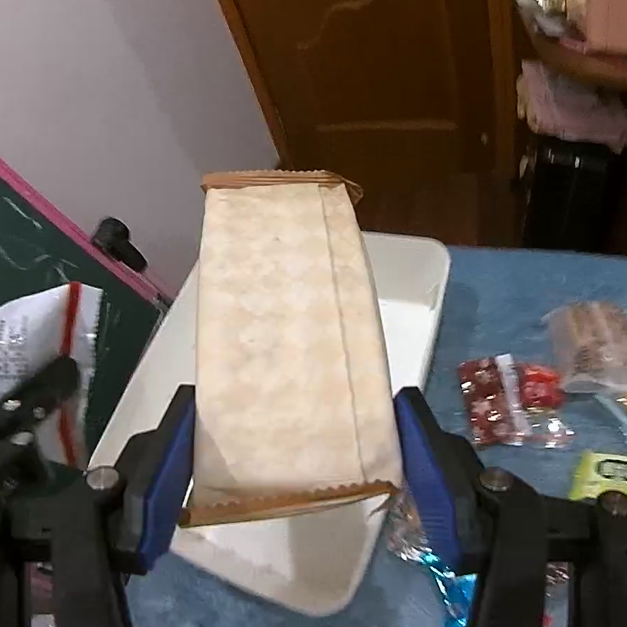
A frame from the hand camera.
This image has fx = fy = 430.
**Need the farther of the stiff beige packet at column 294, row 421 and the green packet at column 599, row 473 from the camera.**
The green packet

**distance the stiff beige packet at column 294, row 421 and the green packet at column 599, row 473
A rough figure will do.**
Approximately 316 millimetres

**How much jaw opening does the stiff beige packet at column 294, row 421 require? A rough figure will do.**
Approximately 52 millimetres

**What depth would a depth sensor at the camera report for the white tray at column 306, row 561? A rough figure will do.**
Approximately 298 millimetres

